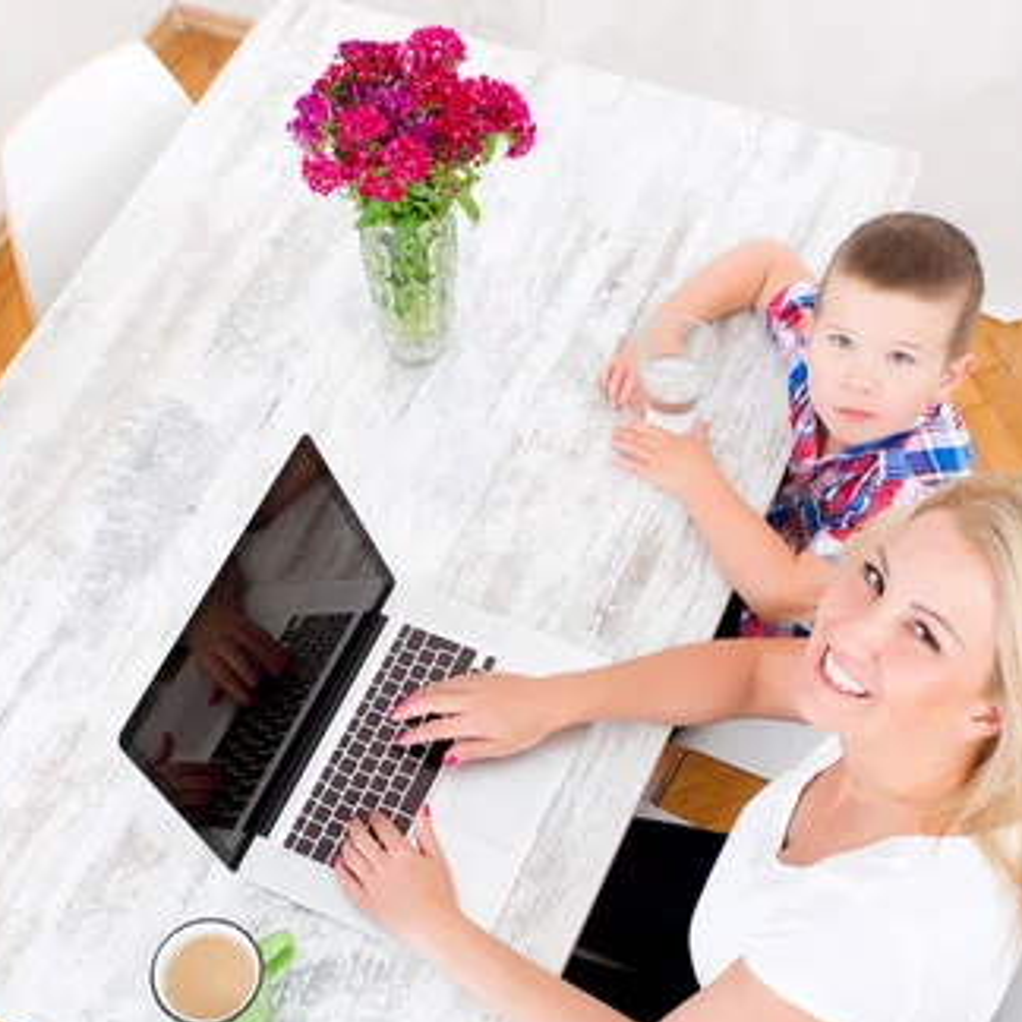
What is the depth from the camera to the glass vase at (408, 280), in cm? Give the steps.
Edge pixels: (410, 222), (410, 365)
Physical size parallel to the image plane ≈ 15.9 cm
Apparent size = 365 - 222 = 143 px
Focal length ≈ 1510 px
Distance = focal length * physical size / apparent size = 1510 * 15.9 / 143 = 167.9 cm
